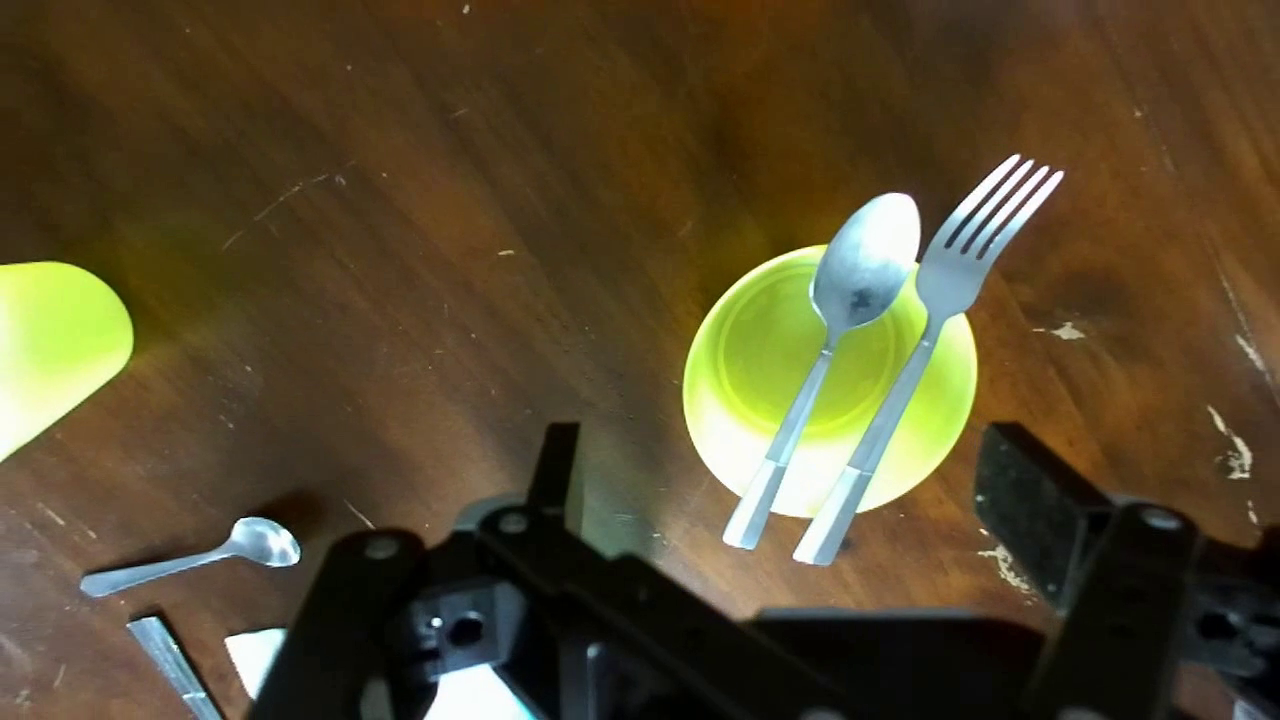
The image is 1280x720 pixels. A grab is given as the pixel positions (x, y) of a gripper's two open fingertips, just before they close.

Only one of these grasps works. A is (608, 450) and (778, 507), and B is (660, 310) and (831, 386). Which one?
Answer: B

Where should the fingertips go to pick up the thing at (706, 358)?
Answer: [[670, 306], [834, 370]]

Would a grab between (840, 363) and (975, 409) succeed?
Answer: Yes

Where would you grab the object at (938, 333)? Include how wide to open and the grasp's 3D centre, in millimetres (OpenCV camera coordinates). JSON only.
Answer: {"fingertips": [[855, 333], [979, 395]], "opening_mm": 66, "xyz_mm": [120, 0, 324]}

